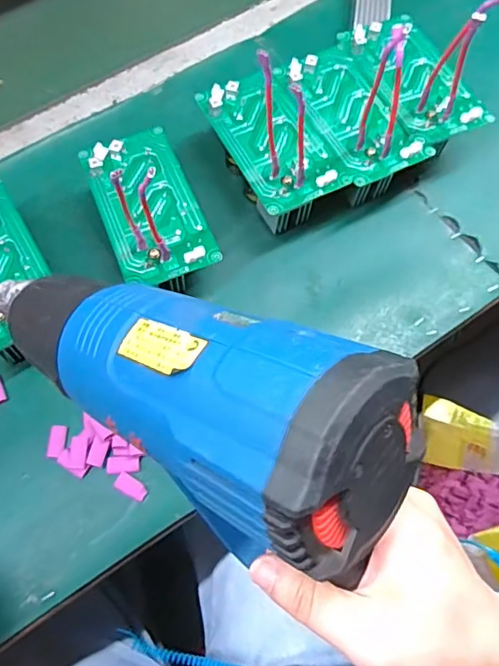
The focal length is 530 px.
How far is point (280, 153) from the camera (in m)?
0.472
